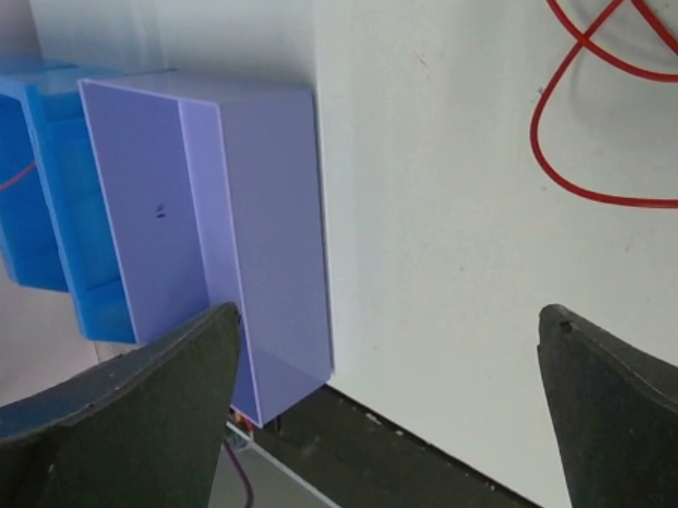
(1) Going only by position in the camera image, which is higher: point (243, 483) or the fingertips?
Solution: The fingertips
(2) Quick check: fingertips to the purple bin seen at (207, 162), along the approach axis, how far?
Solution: About 10.6 in
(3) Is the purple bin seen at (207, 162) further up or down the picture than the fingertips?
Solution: Up
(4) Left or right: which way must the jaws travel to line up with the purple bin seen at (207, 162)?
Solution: Left
